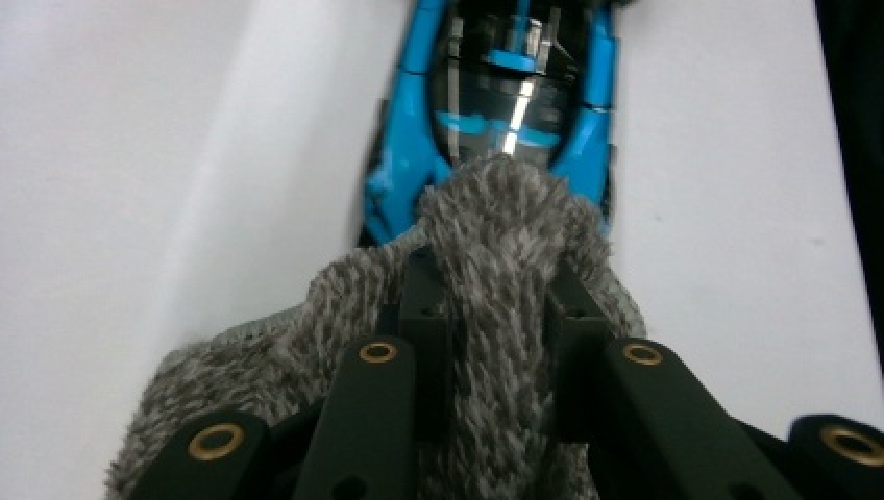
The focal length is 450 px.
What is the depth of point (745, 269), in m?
0.143
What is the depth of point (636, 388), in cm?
6.2
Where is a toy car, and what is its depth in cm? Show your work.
Position in the image: (505, 88)
Opposite edges: (382, 121), (609, 121)
Size in the image = 609 - 382 = 227 px
Actual size ≈ 7.2 cm
Depth = focal length * actual size / size in the image = 450 * 7.2 / 227 = 14.3 cm
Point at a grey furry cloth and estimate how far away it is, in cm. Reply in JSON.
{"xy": [505, 223], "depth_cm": 8.5}
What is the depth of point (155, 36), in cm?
15.5
